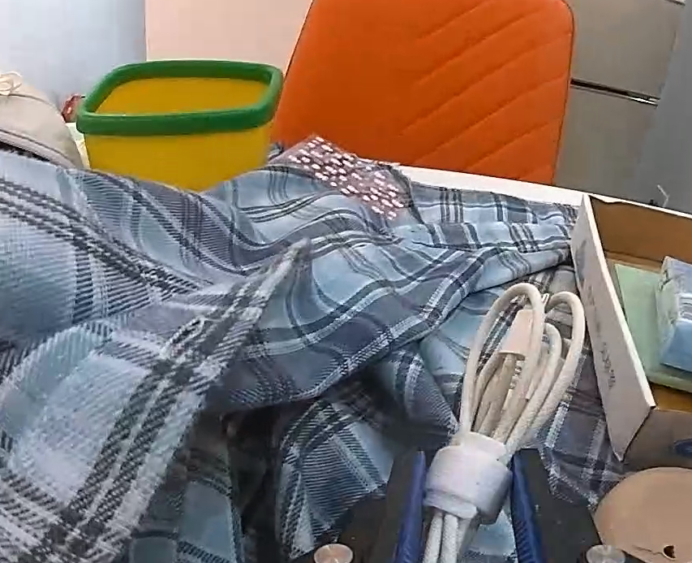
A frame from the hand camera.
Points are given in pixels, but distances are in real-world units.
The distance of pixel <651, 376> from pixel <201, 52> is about 165cm.
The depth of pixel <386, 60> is 59cm.
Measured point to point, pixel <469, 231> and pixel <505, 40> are 34cm apart.
